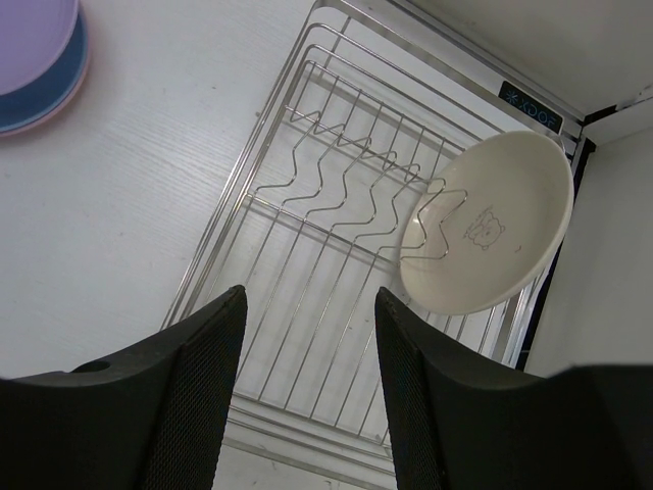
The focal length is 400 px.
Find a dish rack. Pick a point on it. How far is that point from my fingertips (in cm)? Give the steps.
Where the fingertips would meet: at (309, 295), depth ≈ 14.9 cm
Dish rack: at (361, 123), depth ≈ 48.1 cm
Forward = object depth - fingertip depth = 48.1 - 14.9 = 33.2 cm
Right of the fingertips ≈ 4.8 cm
Down from the fingertips ≈ -17.1 cm
Straight-line distance = √(forward² + right² + down²) = √(33.2² + 4.8² + (-17.1)²) = 37.7 cm
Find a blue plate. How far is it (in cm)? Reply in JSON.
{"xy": [28, 104], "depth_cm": 36.2}
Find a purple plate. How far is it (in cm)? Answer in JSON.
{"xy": [37, 28], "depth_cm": 39.1}
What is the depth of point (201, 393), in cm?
9.5
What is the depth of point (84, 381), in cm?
6.1
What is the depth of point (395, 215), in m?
0.49
